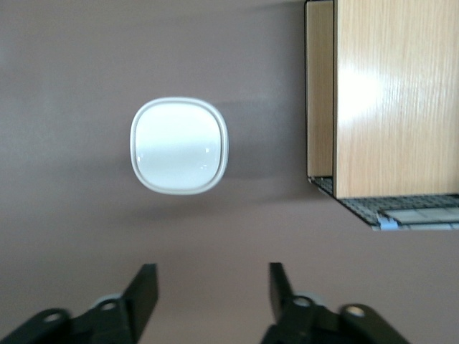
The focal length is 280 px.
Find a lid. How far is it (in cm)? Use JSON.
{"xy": [179, 134], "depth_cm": 36.9}
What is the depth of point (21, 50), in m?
0.49
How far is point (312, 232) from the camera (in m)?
0.53
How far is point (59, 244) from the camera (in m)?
0.55
